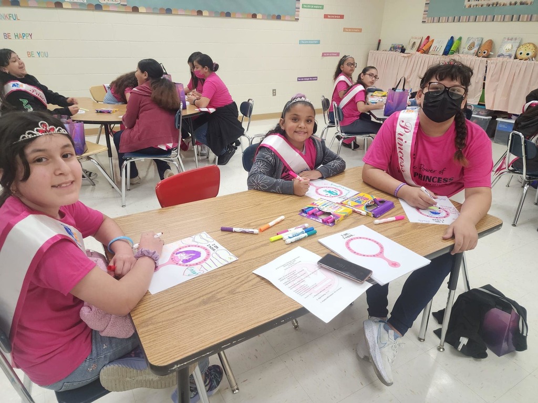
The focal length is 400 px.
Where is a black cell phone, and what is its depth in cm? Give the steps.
Position in the image: (345, 268)
Edge pixels: (319, 259), (370, 276)
Size in the image = √((370 - 319)² + (276 - 259)²) = 54 px
Real size ≈ 13.7 cm
Distance from the camera = focal length × real size / size in the image = 400 × 13.7 / 54 = 101.5 cm
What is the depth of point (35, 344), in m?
0.895
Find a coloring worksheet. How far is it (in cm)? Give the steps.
Position in the image: (312, 283)
Edge pixels: (267, 264), (352, 301)
Size in the image = √((352 - 267)² + (301 - 264)²) = 93 px
Real size ≈ 23.1 cm
Distance from the camera = focal length × real size / size in the image = 400 × 23.1 / 93 = 99.4 cm
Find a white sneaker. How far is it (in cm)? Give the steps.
Position in the image: (381, 349)
Edge pixels: (372, 320), (389, 385)
Size in the image = √((389 - 372)² + (385 - 320)²) = 67 px
Real size ≈ 24.5 cm
Distance from the camera = focal length × real size / size in the image = 400 × 24.5 / 67 = 146.3 cm
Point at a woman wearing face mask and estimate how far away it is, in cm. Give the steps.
Position in the image: (441, 173)
Edge pixels: (384, 383), (454, 61)
Size in the image = √((454 - 384)² + (383 - 61)²) = 330 px
Real size ≈ 121.4 cm
Distance from the camera = focal length × real size / size in the image = 400 × 121.4 / 330 = 147.2 cm
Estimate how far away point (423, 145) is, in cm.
149.5
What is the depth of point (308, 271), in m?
1.031
